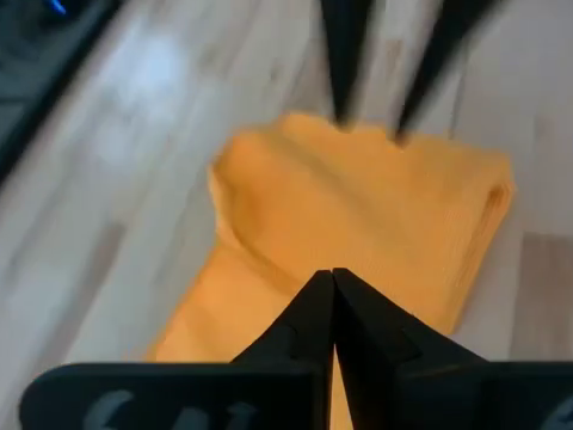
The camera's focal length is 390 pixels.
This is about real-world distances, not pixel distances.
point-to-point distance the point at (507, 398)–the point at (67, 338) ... 308 millimeters
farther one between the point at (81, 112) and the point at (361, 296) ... the point at (81, 112)
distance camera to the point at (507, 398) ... 35 millimeters
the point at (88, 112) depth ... 421 millimeters
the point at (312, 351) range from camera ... 61 millimeters
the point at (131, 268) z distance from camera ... 283 millimeters
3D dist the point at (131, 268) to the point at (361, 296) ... 237 millimeters
